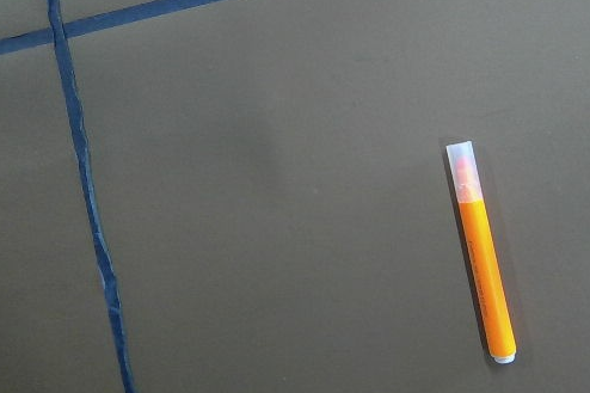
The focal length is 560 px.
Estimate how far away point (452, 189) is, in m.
0.343
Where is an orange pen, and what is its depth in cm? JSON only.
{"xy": [481, 266], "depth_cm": 33.3}
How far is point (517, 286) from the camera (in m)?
0.339
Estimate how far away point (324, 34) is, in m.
0.351
